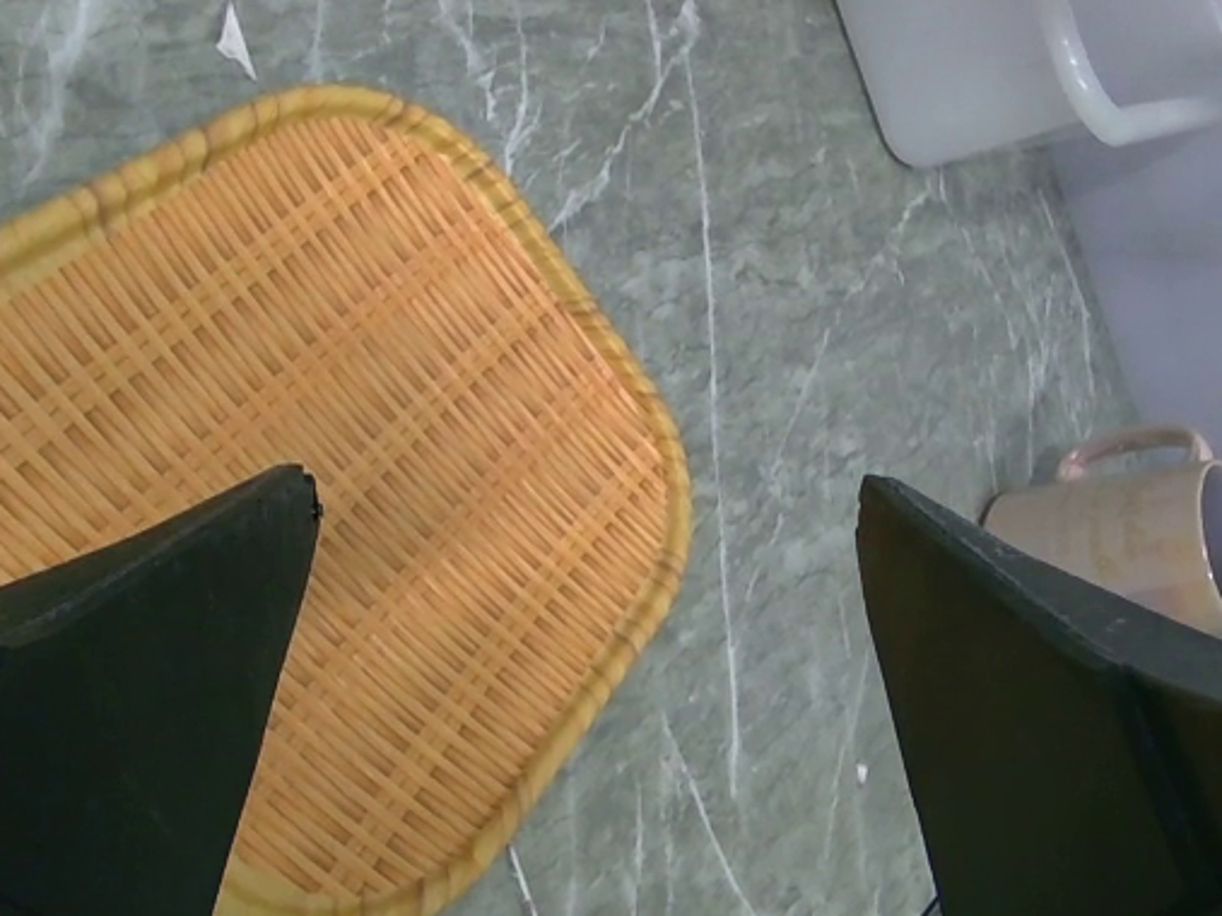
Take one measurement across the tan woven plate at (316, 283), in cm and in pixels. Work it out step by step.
Physical size ≈ 19.8 cm
Edges: (7, 225), (572, 746)
Size in pixels = √((572 − 7)² + (746 − 225)²) = 769 px
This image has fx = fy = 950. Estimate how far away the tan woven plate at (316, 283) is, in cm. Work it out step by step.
Distance = focal length × physical size ÷ size in pixels = 950 × 19.8 ÷ 769 = 24.5 cm
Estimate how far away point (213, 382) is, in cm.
24.6
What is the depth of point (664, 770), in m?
0.35
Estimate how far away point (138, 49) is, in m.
0.28
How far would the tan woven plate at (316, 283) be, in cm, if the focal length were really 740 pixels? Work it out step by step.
Distance = focal length × physical size ÷ size in pixels = 740 × 19.8 ÷ 769 = 19.1 cm
